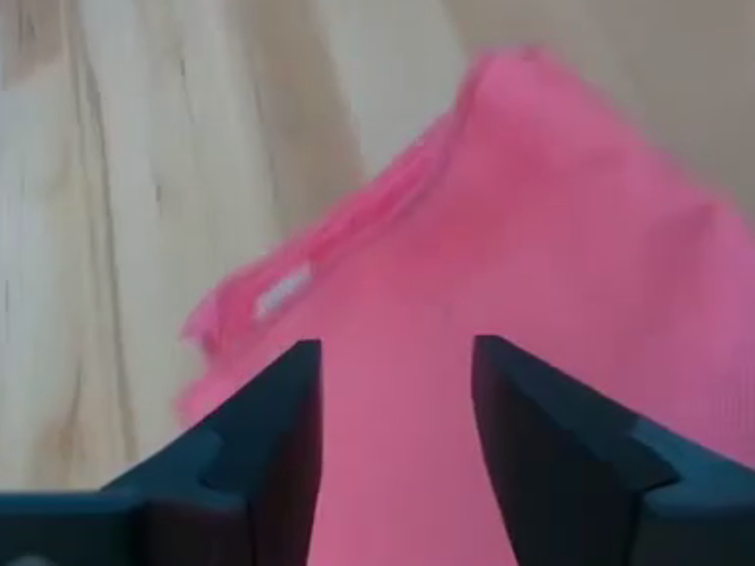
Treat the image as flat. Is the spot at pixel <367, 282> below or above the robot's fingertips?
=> The spot at pixel <367, 282> appears above the robot's fingertips in the image.
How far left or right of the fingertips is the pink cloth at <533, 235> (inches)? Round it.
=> Best guess: 2 in to the right.
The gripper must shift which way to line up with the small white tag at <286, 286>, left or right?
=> For the small white tag at <286, 286>, it's left.
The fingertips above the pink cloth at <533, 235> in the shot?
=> No.
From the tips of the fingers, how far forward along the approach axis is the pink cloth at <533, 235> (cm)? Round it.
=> Roughly 9 cm.
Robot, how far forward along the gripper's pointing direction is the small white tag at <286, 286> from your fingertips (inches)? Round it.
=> The small white tag at <286, 286>: 4 in.
